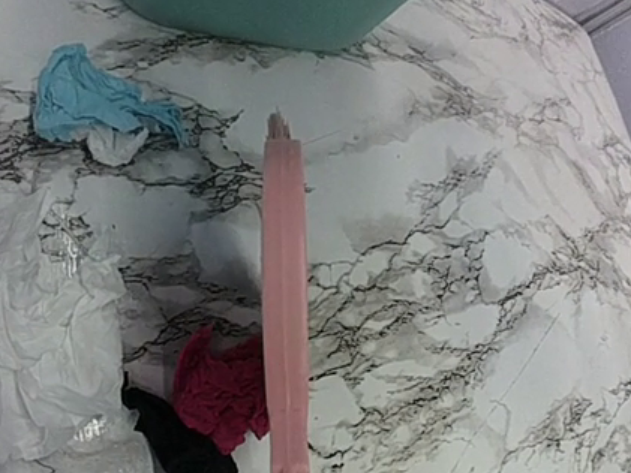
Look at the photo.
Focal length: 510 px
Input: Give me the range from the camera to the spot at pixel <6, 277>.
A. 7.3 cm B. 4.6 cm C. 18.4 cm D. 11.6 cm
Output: C
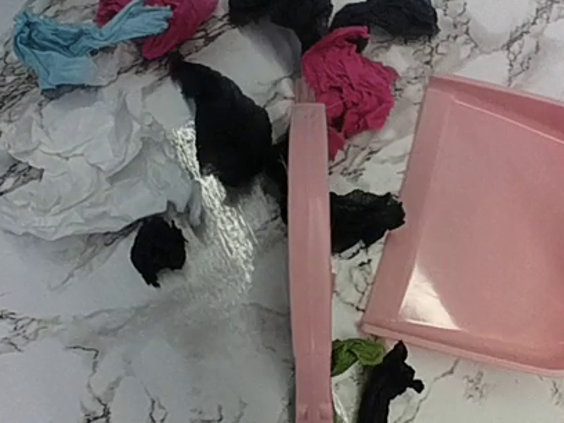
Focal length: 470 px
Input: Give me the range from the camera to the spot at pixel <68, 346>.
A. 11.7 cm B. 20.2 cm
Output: B
